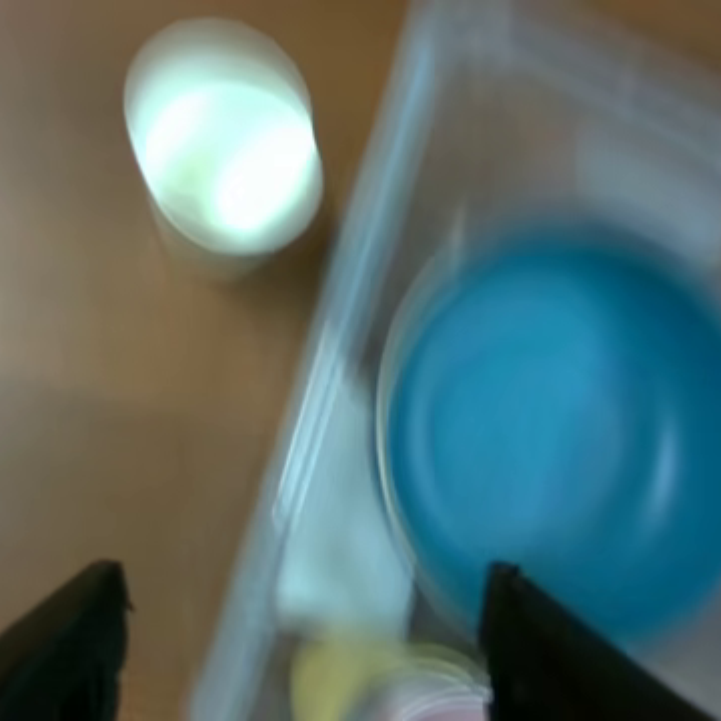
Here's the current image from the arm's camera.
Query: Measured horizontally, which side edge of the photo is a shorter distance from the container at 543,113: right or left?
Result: Right.
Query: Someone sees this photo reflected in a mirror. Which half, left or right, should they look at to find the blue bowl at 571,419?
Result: Left.
